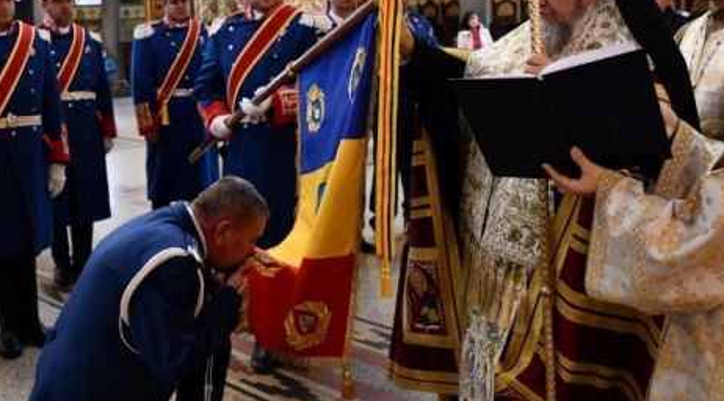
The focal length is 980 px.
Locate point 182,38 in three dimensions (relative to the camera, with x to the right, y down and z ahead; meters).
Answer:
(-1.14, -1.03, 6.19)

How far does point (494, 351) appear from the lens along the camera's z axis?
2.69 metres

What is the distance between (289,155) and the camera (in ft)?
14.5

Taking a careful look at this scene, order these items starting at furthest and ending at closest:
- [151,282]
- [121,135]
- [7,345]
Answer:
1. [121,135]
2. [7,345]
3. [151,282]

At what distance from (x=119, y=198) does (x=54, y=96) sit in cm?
434

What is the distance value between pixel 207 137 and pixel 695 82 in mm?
2583

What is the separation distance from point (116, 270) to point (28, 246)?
246 cm

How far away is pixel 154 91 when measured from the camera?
243 inches

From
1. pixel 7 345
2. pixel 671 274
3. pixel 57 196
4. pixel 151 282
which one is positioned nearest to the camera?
pixel 671 274

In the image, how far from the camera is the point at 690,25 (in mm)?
3517

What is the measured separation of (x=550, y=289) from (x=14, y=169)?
10.4 ft

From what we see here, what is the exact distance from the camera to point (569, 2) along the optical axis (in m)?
2.54

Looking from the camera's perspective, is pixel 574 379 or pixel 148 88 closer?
pixel 574 379

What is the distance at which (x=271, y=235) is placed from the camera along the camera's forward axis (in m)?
4.43

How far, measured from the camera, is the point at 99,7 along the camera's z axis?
2625cm

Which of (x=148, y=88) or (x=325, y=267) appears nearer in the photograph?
(x=325, y=267)

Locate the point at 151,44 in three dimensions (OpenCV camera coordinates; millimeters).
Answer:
(-1337, -987, 6169)

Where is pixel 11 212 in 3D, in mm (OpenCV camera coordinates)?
(-1724, 57, 4731)

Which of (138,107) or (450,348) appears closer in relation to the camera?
(450,348)

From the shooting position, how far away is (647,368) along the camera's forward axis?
253cm

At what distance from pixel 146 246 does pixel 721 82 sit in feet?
6.10

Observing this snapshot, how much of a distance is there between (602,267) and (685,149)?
332 mm

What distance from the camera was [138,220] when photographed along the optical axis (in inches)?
107
